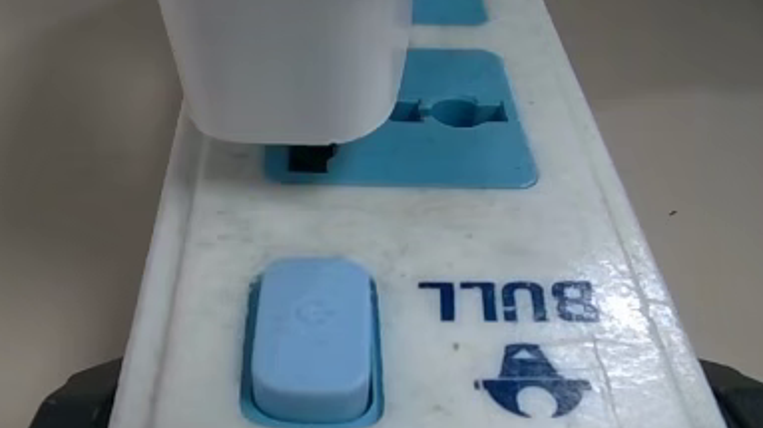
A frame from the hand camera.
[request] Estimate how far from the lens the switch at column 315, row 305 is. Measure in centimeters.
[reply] roughly 7.8 cm
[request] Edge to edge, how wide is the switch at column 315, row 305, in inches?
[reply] roughly 0.4 in
